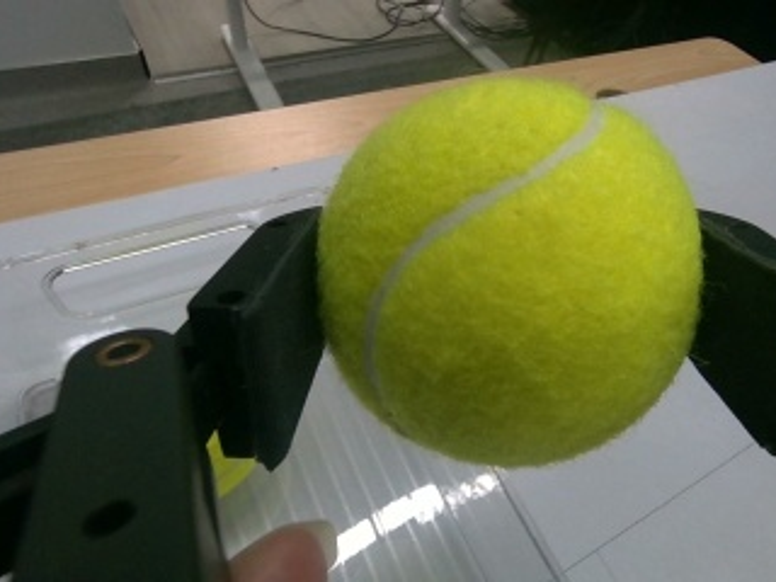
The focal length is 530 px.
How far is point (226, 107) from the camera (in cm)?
154.7
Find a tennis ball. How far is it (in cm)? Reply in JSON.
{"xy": [508, 236], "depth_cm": 7.6}
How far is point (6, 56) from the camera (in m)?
1.467
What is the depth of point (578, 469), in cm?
25.1
